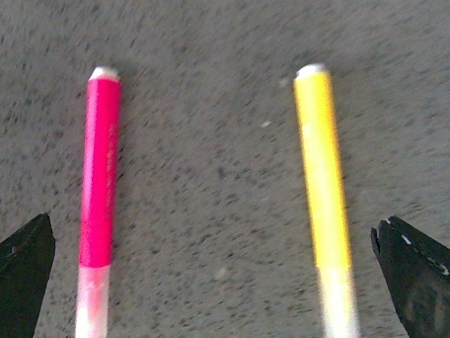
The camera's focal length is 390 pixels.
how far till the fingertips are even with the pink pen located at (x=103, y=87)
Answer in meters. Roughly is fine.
0.11

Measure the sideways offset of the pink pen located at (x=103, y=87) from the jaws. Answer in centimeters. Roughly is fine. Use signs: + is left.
+4

